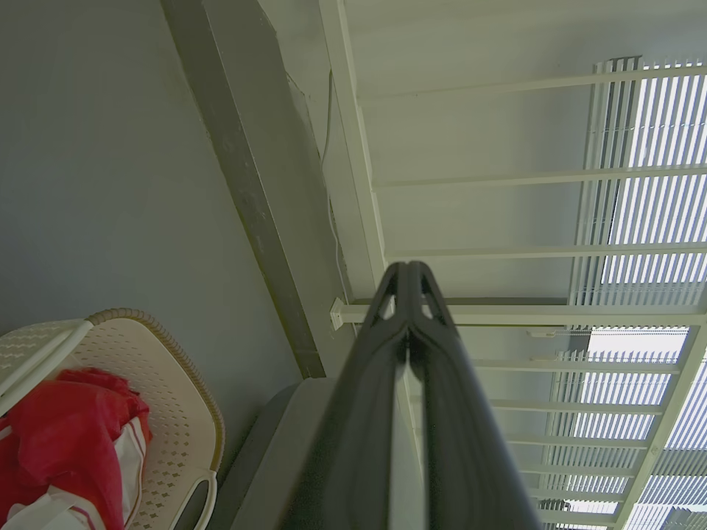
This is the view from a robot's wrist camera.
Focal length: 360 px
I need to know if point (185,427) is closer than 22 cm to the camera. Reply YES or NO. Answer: NO
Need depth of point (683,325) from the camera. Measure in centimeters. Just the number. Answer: 78.9
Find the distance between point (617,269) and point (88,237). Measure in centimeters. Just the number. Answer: 109.7
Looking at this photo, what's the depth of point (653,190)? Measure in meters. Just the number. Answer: 0.727
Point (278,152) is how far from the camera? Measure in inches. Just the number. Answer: 31.7
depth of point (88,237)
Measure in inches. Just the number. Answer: 19.3
